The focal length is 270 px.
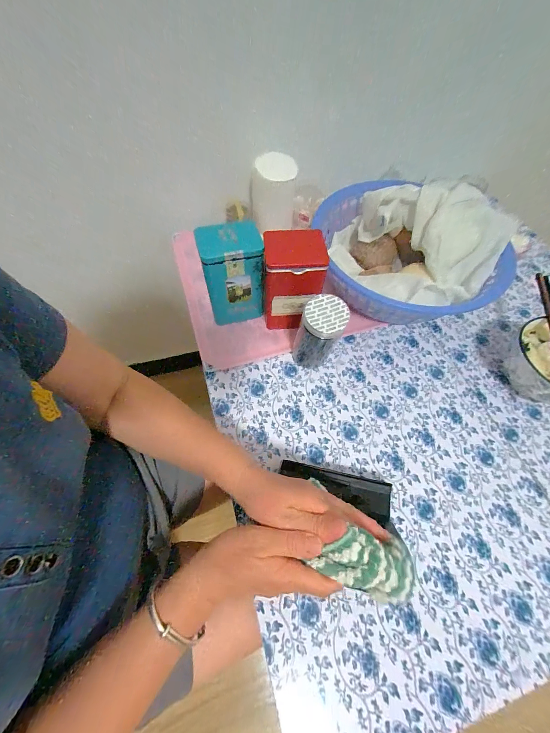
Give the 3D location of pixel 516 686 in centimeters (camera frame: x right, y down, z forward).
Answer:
(24.7, 32.7, 27.9)

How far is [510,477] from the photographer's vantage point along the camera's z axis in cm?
37.5

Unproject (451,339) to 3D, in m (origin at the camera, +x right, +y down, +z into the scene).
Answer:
(0.311, -0.047, 0.482)

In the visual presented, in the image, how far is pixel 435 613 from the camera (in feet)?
1.00

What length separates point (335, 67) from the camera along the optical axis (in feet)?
0.81

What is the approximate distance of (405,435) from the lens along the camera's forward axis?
39.6 cm

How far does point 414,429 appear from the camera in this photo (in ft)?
1.31

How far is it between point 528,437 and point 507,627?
241 millimetres

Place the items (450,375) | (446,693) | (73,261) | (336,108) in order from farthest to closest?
(73,261), (450,375), (336,108), (446,693)

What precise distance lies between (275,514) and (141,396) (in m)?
0.19

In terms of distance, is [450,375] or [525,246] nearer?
[450,375]

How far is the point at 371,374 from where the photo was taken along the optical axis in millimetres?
440

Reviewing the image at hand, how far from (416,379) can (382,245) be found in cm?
25.3

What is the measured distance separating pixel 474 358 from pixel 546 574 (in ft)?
0.98

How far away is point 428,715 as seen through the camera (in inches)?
10.51

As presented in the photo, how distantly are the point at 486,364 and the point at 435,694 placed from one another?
430 millimetres

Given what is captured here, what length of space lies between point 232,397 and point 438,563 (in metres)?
0.33

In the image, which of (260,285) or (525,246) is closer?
(260,285)

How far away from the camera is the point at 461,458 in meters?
0.39

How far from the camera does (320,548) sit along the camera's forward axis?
225mm

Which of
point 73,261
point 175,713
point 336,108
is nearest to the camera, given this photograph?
point 336,108

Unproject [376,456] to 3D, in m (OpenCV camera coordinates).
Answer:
(0.141, 0.125, 0.380)

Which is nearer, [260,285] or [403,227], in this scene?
[260,285]
